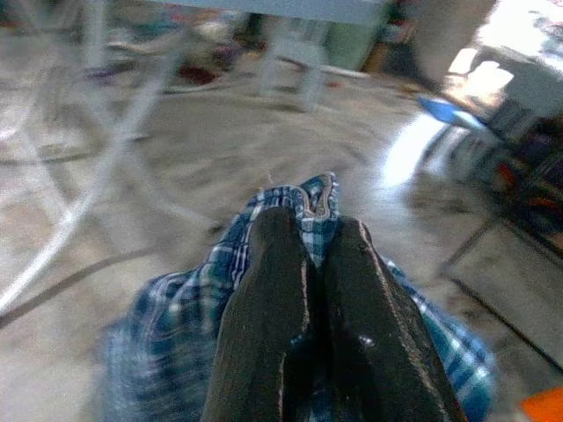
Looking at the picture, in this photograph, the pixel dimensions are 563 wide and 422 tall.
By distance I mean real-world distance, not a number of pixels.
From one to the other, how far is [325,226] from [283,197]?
2.6cm

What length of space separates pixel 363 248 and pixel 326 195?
0.084 ft

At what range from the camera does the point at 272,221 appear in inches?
3.26

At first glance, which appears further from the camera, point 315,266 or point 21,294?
point 21,294

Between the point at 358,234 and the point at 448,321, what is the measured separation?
0.188 ft

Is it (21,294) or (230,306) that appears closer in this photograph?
(230,306)

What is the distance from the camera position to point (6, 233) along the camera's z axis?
2.930ft

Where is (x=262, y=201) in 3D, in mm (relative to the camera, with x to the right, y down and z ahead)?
(-7, -2, 114)

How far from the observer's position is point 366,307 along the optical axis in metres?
0.062

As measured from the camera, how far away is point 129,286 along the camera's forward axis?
907mm

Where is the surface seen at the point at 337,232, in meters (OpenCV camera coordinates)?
(0.012, 0.006, 0.082)

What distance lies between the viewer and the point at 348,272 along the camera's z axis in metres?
0.068

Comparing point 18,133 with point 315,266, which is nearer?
point 315,266

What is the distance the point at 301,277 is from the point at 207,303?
60 mm

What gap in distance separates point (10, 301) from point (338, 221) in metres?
0.942

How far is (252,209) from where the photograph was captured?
118mm

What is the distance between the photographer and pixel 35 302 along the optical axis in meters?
0.815

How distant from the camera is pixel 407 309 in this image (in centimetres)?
6.3

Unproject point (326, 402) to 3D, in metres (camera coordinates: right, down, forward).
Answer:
(0.008, 0.036, 0.066)

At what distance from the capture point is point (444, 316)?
0.113 m

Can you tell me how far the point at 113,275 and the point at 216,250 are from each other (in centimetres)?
90.8
